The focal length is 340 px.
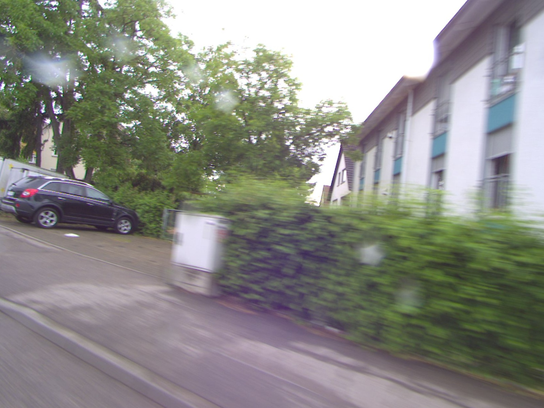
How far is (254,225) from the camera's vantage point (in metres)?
5.23

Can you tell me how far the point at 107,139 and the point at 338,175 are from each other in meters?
24.2

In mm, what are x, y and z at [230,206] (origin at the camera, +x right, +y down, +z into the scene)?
(-662, 35, 5514)

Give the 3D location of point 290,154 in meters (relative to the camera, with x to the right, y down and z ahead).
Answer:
(0.98, -2.45, 17.47)

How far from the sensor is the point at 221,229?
538cm

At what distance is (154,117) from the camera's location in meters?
19.6

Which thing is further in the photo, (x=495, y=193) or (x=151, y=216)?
(x=151, y=216)

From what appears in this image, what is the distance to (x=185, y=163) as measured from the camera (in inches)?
662

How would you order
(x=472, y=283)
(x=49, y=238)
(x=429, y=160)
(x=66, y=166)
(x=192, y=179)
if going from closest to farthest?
(x=472, y=283), (x=49, y=238), (x=429, y=160), (x=192, y=179), (x=66, y=166)

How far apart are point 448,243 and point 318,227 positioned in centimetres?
167

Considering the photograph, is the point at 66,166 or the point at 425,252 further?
the point at 66,166

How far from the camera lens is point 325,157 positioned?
55.8ft

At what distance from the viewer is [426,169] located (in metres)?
11.7

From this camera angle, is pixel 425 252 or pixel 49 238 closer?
pixel 425 252

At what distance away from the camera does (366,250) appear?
14.4ft

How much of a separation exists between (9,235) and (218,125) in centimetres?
881

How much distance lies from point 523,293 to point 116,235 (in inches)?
509

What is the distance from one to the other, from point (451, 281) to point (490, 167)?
604 cm

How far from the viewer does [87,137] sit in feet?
60.3

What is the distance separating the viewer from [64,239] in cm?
1016

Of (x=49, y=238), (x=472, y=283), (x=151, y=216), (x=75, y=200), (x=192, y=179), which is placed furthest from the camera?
(x=192, y=179)

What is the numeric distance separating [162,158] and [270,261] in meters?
18.7

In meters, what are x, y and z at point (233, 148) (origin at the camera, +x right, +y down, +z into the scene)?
(-1.72, -2.43, 15.57)
